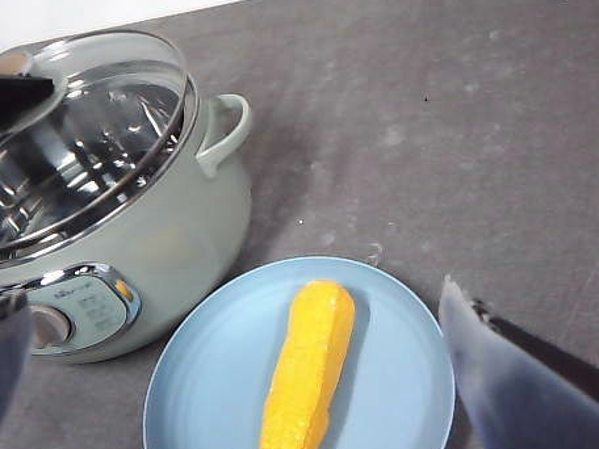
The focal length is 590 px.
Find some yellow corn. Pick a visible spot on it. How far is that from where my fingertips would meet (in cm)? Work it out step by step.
Where the fingertips would meet: pixel (241, 307), depth ≈ 13.4 cm
Yellow corn: pixel (308, 369), depth ≈ 36.0 cm
Forward = object depth - fingertip depth = 36.0 - 13.4 = 22.6 cm
Right of the fingertips ≈ 4.0 cm
Down from the fingertips ≈ 8.1 cm
Distance = √(forward² + right² + down²) = √(22.6² + 4.0² + 8.1²) = 24.3 cm
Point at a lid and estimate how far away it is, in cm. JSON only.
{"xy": [42, 179], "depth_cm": 54.1}
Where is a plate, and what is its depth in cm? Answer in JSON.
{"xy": [381, 448], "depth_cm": 34.3}
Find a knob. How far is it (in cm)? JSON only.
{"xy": [51, 326], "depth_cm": 39.6}
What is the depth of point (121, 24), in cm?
97.4
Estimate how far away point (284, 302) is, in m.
0.438
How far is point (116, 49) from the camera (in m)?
0.520
